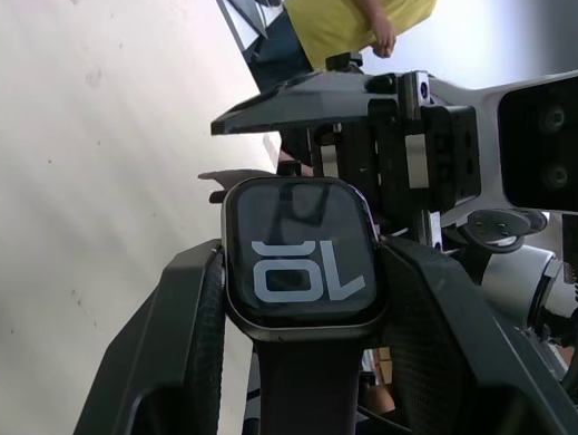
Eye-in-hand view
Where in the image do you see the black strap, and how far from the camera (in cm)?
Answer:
[304, 409], 9.1 centimeters
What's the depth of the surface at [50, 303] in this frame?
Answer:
Estimated at 17.0 centimeters.
